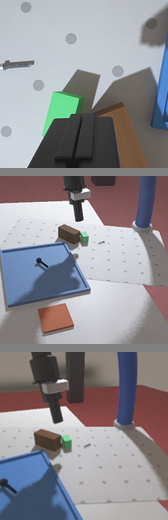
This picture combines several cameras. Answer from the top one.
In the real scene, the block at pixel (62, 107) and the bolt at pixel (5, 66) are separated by 80 mm, point to point.
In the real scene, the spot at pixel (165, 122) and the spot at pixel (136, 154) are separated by 52 mm, point to point.
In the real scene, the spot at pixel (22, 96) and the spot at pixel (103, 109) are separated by 85 mm, point to point.
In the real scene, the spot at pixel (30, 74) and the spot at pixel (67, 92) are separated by 44 mm, point to point.
